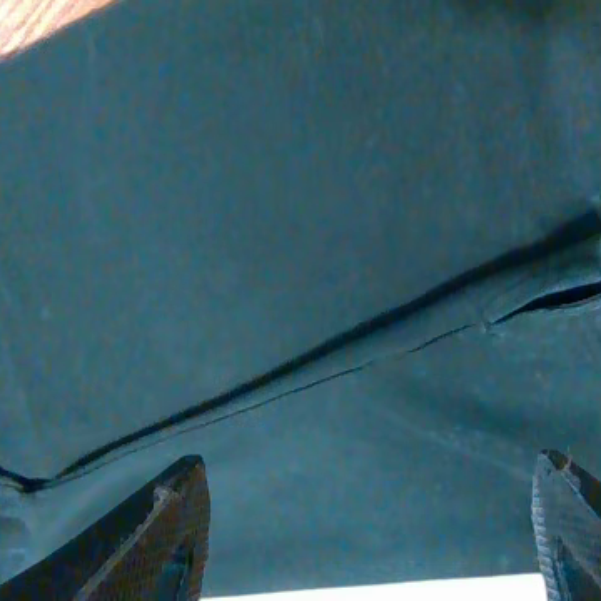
1. Is the pointing axis of your fingers within 30 millimeters of the dark fabric at (x=284, y=239)? Return JSON.
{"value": false}
2. Going 100 millimeters along the direction the fingers point: short of the dark fabric at (x=284, y=239) still? Return JSON.
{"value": true}
